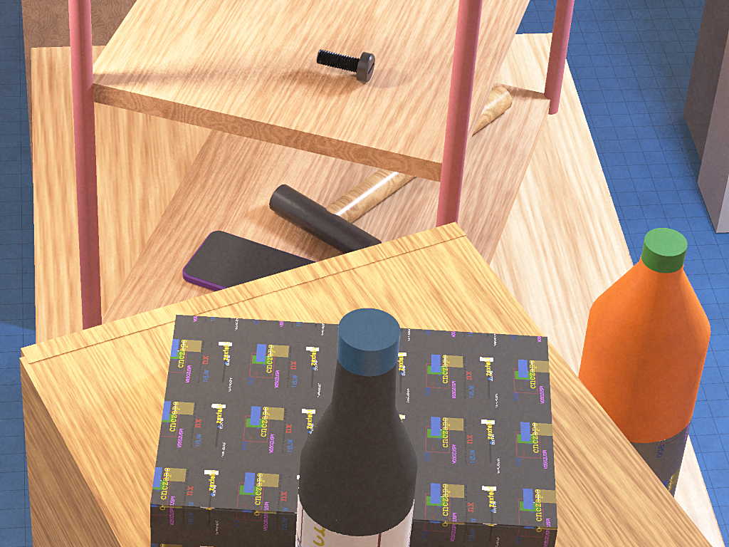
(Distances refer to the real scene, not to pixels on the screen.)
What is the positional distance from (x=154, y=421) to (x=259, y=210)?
0.66 metres

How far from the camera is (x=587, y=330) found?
1.54 metres

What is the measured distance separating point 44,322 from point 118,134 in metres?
0.27

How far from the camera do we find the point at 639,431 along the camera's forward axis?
1.55 metres

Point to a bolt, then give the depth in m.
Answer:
(349, 63), 1.639 m

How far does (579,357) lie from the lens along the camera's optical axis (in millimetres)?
1844

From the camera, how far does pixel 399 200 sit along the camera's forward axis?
77.18 inches

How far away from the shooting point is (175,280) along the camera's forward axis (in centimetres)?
186.3

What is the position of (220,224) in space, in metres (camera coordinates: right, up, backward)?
(-0.130, 0.044, -1.921)

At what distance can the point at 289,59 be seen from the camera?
1.66 meters

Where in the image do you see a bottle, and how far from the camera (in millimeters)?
(359, 446), 1055 millimeters

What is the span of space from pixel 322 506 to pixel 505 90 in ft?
3.39

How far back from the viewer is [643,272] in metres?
1.49

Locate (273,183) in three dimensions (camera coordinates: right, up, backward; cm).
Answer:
(-8.4, 8.3, -196.8)

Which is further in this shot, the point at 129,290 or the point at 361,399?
the point at 129,290

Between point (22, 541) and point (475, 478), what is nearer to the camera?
point (475, 478)

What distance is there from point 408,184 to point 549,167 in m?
0.15

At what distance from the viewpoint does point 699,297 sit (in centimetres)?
281.4

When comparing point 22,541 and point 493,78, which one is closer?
point 493,78
